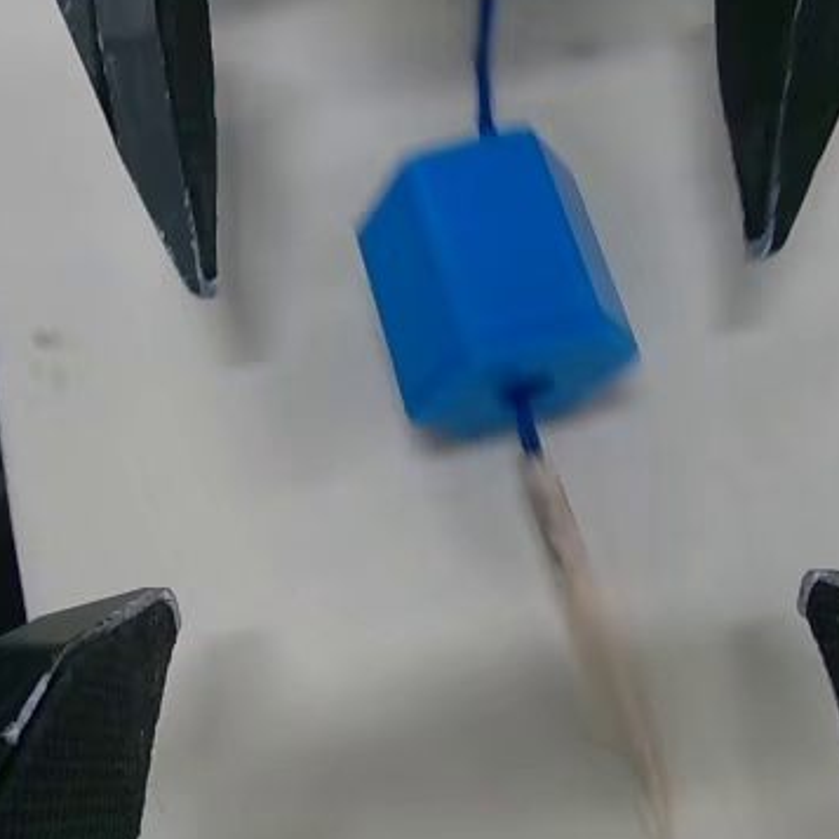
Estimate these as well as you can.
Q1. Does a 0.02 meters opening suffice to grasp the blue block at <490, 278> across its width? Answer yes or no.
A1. No.

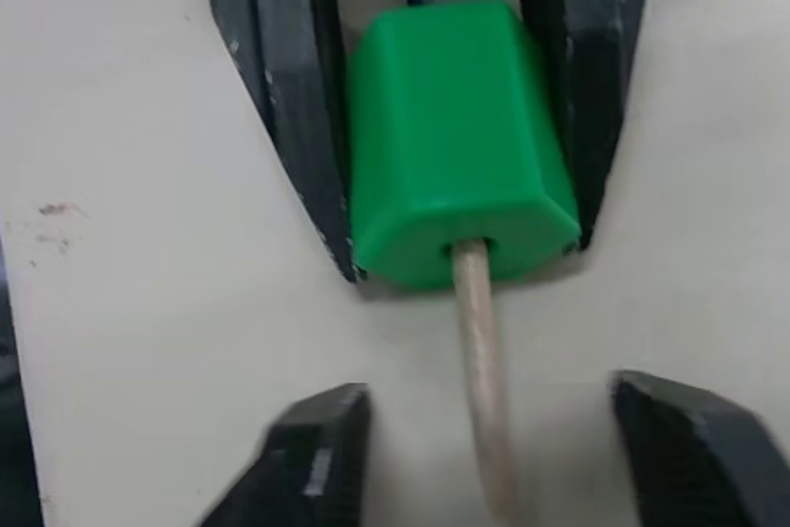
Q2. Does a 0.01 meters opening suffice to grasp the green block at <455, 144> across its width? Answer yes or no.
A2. No.

